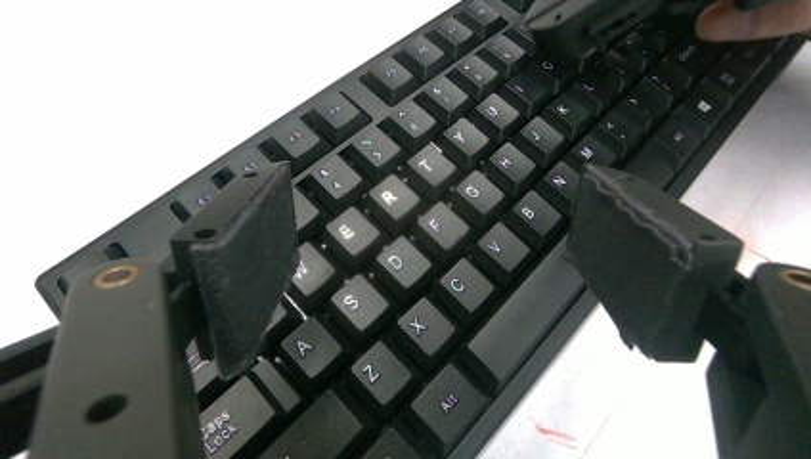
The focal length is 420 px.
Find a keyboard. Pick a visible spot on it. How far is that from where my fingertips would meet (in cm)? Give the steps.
Where the fingertips would meet: pixel (424, 211), depth ≈ 10.8 cm
Keyboard: pixel (437, 303), depth ≈ 13.2 cm
Ahead = object depth − fingertip depth = 13.2 − 10.8 = 2.4 cm
Right of the fingertips ≈ 0.5 cm
Down from the fingertips ≈ 2.8 cm
Distance = √(ahead² + right² + down²) = √(2.4² + 0.5² + 2.8²) = 3.7 cm
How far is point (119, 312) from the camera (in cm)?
6.4
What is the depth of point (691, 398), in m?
0.14
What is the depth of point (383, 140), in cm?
15.1
